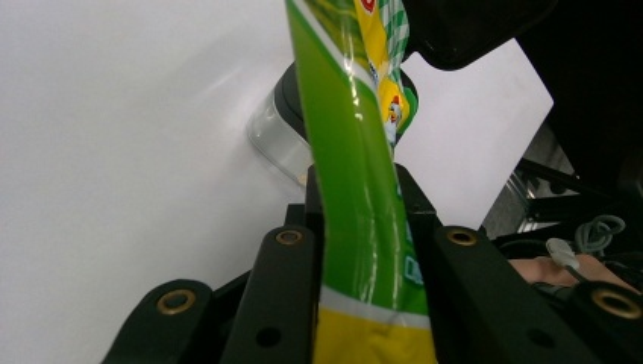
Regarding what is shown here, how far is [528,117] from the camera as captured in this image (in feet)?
1.265

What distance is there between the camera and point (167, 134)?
215 millimetres

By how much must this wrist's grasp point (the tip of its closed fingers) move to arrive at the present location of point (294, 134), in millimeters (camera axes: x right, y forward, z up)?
(-25, 73, 29)

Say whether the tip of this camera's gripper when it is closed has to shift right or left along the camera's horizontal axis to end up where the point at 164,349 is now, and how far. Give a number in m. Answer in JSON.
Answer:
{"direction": "left", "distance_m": 0.034}

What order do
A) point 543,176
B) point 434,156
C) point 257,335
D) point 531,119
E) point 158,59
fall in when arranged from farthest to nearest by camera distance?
point 543,176, point 531,119, point 434,156, point 158,59, point 257,335

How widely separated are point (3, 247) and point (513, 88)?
464mm

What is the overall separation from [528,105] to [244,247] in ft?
1.201

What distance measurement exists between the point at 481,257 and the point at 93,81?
0.758 feet

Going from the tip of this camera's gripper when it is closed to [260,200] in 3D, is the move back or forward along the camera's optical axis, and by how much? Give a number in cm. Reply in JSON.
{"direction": "forward", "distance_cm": 12.5}

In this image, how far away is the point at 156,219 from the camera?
8.10 inches

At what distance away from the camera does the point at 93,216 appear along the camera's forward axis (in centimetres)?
19.1

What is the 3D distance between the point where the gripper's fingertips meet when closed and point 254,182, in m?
0.138

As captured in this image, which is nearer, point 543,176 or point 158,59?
point 158,59

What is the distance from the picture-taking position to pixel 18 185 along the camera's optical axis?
0.585 feet

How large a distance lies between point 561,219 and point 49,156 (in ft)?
5.271

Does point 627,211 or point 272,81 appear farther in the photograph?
point 627,211

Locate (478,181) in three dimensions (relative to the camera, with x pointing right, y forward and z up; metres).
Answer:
(0.161, 0.337, 0.001)

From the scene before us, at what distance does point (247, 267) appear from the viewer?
0.746 ft

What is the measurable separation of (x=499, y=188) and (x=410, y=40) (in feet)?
0.739

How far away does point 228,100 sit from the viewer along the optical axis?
0.235m

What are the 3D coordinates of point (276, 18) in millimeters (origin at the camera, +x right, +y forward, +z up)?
(-36, 261, 130)

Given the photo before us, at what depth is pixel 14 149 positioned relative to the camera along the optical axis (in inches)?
7.07

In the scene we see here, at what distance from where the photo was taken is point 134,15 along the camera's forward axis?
0.215 meters

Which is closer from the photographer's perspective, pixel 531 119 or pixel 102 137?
pixel 102 137

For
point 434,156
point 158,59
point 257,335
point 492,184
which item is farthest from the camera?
point 492,184

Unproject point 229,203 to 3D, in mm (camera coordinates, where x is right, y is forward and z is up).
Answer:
(-63, 227, -15)
